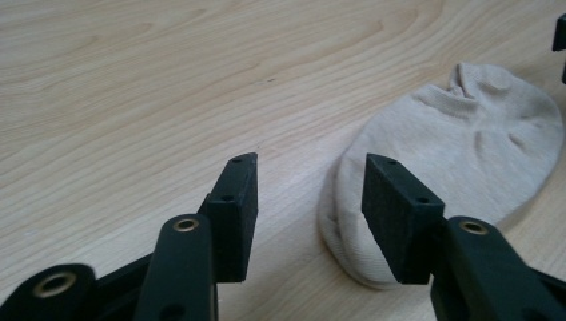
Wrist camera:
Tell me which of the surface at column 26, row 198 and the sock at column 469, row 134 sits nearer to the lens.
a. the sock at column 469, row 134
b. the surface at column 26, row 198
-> b
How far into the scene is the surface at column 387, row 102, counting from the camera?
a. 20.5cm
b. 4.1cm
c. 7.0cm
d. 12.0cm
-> a
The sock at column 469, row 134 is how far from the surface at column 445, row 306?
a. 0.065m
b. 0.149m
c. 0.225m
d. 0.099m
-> b
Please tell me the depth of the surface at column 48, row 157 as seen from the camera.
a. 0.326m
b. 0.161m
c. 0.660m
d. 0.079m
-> b
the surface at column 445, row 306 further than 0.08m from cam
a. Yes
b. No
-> b
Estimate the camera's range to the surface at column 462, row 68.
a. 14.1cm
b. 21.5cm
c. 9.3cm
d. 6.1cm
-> b
